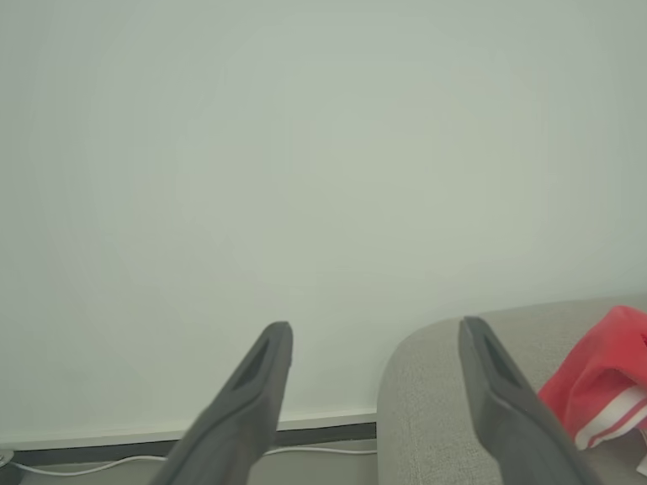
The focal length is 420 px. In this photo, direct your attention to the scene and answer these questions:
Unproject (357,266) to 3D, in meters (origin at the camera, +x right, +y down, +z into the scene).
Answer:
(0.054, 0.037, 0.662)

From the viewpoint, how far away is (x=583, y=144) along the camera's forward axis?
0.552m

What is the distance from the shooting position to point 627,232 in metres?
0.593

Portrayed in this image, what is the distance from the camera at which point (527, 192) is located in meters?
0.587

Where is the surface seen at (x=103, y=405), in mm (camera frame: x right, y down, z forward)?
(-429, 319, 817)

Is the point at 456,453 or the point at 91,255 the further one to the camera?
the point at 91,255

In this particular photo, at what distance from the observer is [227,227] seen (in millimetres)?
654

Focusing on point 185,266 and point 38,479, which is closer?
point 185,266

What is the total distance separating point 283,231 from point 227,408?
575 mm

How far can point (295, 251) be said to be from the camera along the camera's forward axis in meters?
0.661

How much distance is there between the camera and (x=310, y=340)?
72.5 cm

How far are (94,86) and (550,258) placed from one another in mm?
694

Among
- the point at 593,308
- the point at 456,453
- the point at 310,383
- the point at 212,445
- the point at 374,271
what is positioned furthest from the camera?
the point at 310,383

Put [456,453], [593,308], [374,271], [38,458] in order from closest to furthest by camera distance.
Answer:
[456,453]
[593,308]
[374,271]
[38,458]

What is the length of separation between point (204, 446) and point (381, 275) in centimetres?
60.6

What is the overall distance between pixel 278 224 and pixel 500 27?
392 mm

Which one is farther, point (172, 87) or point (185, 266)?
point (185, 266)

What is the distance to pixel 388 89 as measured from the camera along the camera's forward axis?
1.830ft

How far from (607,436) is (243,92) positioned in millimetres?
549

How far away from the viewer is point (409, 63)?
543 millimetres

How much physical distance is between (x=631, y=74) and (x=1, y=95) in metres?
0.825

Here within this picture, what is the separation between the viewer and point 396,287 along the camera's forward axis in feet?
2.202

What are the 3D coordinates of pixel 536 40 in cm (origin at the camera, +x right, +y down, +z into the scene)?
(26.2, -24.9, 51.1)
